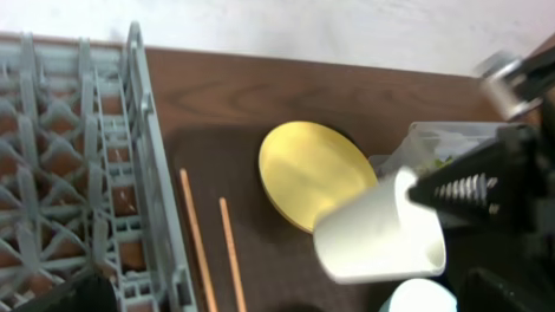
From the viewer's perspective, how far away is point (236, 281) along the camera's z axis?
41.2 cm

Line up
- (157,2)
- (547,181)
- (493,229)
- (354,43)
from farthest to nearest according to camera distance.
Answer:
(354,43), (157,2), (493,229), (547,181)

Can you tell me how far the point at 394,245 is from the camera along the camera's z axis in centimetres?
28.8

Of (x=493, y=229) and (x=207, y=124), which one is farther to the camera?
(x=207, y=124)

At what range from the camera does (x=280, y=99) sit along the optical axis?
0.619 m

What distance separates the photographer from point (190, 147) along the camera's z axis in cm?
49.3

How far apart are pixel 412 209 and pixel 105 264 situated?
0.282 m

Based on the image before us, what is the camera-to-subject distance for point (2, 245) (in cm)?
33.7

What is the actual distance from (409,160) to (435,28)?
35.5 centimetres

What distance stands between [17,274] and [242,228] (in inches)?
8.75

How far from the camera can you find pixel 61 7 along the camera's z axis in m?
0.483

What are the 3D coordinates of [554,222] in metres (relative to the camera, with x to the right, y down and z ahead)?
(0.175, 0.042, 0.239)

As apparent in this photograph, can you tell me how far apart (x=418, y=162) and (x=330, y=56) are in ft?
0.959

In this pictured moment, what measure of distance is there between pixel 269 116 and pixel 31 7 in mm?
337

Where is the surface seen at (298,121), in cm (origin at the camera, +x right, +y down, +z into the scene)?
(3.3, -5.5, 60.7)

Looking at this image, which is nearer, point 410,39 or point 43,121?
point 43,121

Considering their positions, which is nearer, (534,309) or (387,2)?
(534,309)

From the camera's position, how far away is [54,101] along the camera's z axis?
0.437 meters

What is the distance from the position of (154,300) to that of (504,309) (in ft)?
1.126

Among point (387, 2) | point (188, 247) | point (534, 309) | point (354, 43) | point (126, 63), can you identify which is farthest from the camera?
point (354, 43)

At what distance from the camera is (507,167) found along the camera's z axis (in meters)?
0.261

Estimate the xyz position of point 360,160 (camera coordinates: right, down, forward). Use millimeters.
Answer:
(126, 6, 582)

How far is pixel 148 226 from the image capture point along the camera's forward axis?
1.228 ft
